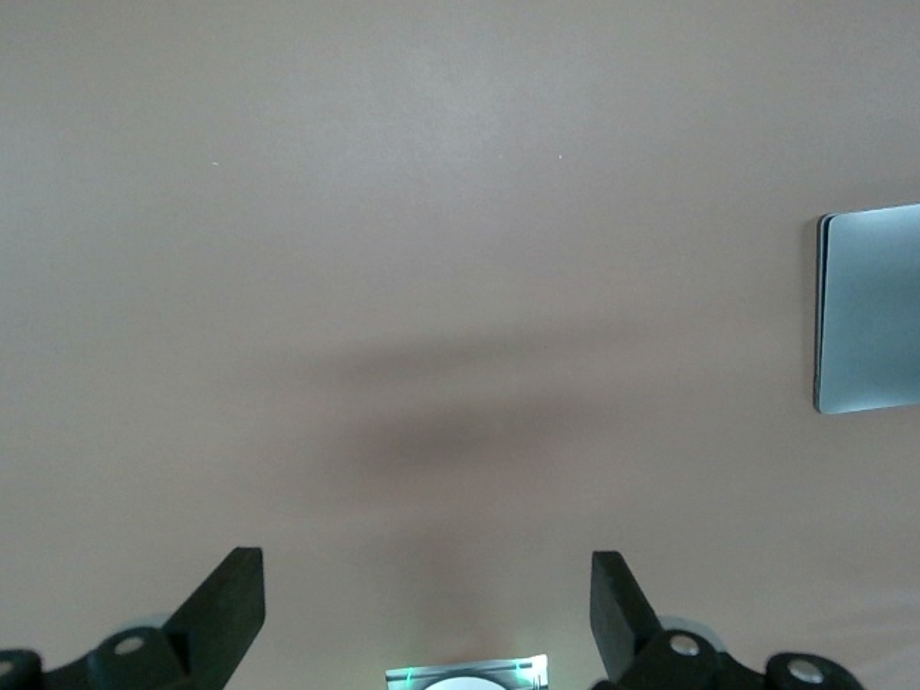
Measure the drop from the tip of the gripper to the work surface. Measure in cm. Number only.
41.3
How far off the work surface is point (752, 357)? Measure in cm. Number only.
0.0
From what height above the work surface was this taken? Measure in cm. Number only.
55.8
